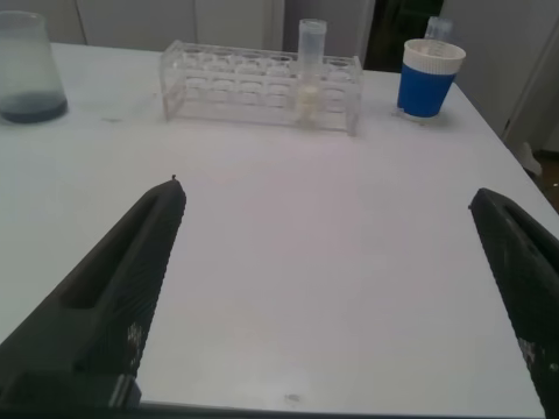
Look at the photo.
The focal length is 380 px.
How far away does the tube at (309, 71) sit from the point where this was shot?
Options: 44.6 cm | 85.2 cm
44.6 cm
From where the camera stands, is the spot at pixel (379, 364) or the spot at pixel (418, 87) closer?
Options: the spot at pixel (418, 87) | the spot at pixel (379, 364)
the spot at pixel (379, 364)
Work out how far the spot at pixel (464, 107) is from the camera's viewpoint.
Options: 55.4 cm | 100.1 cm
55.4 cm
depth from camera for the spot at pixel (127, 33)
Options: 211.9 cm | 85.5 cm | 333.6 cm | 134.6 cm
134.6 cm
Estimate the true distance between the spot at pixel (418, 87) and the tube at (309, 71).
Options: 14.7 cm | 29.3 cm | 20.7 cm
14.7 cm
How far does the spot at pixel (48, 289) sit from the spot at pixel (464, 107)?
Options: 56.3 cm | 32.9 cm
56.3 cm
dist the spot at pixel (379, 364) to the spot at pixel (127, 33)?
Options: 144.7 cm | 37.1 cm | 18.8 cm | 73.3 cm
144.7 cm
